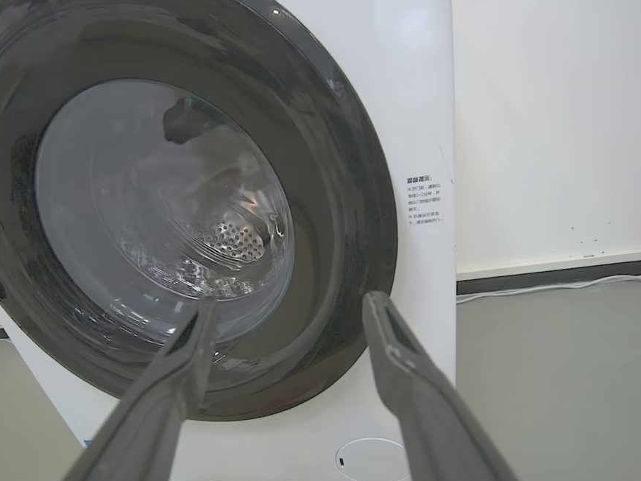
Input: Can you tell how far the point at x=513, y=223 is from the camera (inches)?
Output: About 35.3 inches.
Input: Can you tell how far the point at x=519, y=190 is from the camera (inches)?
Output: About 33.7 inches.
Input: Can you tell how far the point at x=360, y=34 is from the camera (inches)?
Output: About 10.2 inches.
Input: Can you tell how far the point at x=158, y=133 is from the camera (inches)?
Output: About 13.2 inches.
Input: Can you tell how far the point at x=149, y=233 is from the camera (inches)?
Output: About 15.4 inches.
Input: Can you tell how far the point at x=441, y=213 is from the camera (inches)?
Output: About 12.5 inches.
